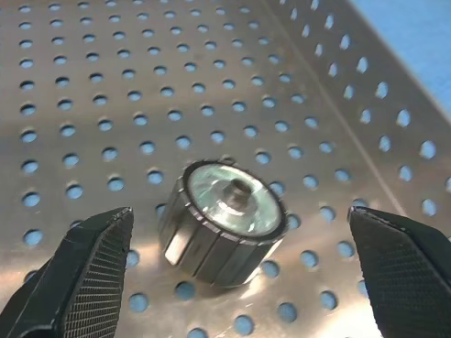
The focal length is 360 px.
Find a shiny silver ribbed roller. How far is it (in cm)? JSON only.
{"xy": [223, 224], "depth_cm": 13.0}
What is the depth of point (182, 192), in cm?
13.6
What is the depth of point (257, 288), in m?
0.15
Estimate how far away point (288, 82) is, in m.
0.22
